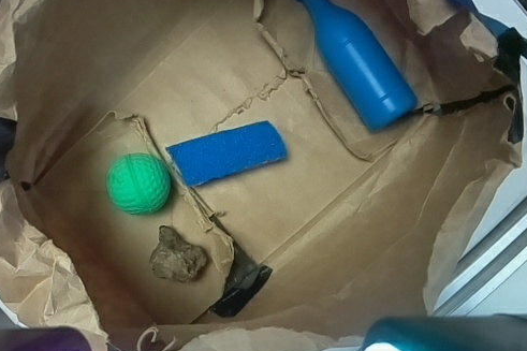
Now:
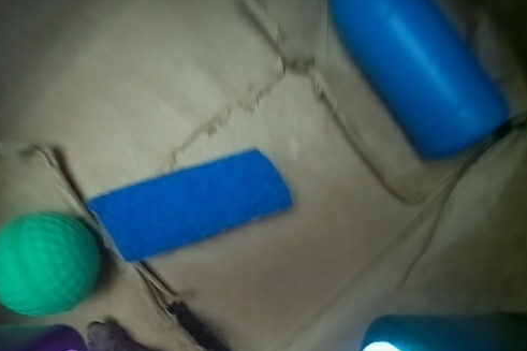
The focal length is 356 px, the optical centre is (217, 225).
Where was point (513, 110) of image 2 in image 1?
[423, 101]
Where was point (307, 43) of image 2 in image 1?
[300, 60]
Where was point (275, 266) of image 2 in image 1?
[276, 197]
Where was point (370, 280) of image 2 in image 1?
[336, 208]
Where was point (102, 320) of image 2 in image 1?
[167, 225]
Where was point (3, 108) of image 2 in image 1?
[111, 93]
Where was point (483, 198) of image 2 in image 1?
[407, 156]
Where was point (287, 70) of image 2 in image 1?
[287, 76]
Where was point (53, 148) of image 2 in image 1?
[143, 118]
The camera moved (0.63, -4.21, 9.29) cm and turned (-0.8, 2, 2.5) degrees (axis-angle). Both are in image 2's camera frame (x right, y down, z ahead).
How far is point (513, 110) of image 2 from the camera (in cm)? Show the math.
Same point in image 1: (423, 101)
Lens distortion: too large to triangulate
Estimated depth ~ 12.6 cm
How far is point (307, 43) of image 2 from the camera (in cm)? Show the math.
Same point in image 1: (300, 60)
Lens distortion: small
Corrected for the turn = (300, 60) rotated by (0.8, -2, -2.5) degrees = (280, 52)
Disparity in x = 280 - 307 = -27 px
Pixels from centre = 280 - 217 = 63 px
Depth = (focal length * move right - pixels from centre * move ahead) / disparity = (356 * 0.63 - 63 * 9.29) / (-27) = (224.28 - 585.27) / (-27) = -360.99 / (-27) = 13.4 cm
